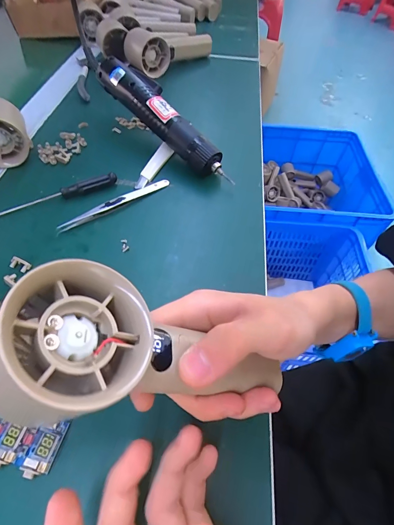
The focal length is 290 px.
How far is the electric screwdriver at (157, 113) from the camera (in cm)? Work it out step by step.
Edges: (101, 61), (233, 182)
Real size parallel to the image plane ≈ 21.7 cm
Size in pixels = √((233 - 101)² + (182 - 61)²) = 179 px
Depth = focal length · real size / size in pixels = 290 · 21.7 / 179 = 35.2 cm
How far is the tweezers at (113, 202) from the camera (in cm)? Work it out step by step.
Edges: (56, 230), (168, 180)
Real size parallel to the image plane ≈ 13.0 cm
Size in pixels = √((168 - 56)² + (230 - 180)²) = 123 px
Depth = focal length · real size / size in pixels = 290 · 13.0 / 123 = 30.7 cm
